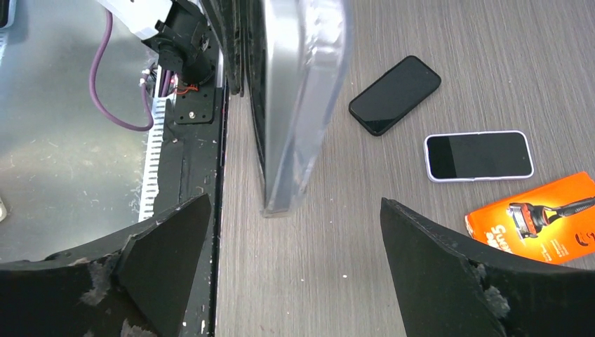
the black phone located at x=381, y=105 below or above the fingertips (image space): above
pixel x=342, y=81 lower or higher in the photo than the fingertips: higher
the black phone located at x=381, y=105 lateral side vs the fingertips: right
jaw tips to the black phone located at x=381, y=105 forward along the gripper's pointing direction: 0.314 m
